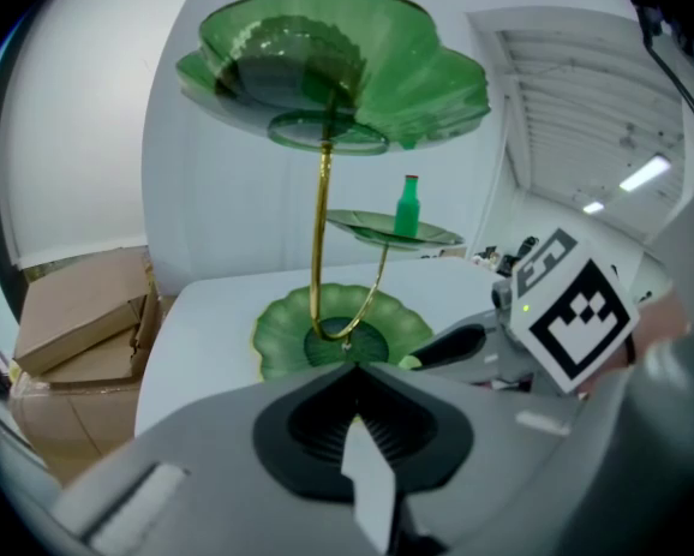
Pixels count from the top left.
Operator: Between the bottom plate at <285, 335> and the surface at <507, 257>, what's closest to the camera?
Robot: bottom plate at <285, 335>
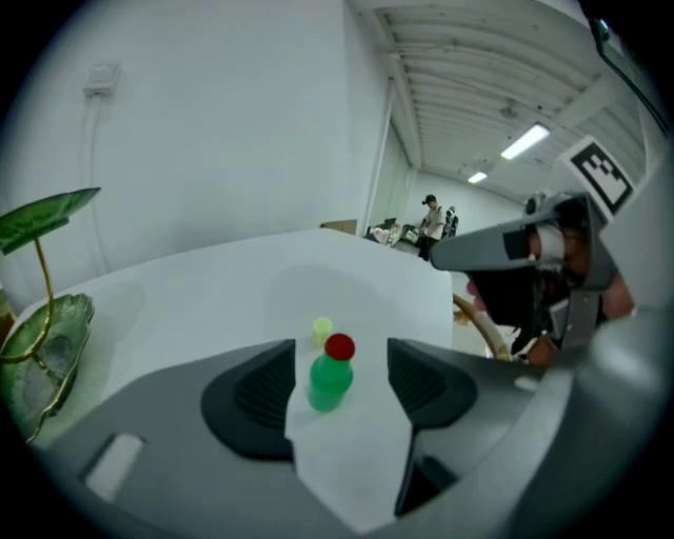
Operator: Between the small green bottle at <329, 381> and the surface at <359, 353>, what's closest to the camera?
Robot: small green bottle at <329, 381>
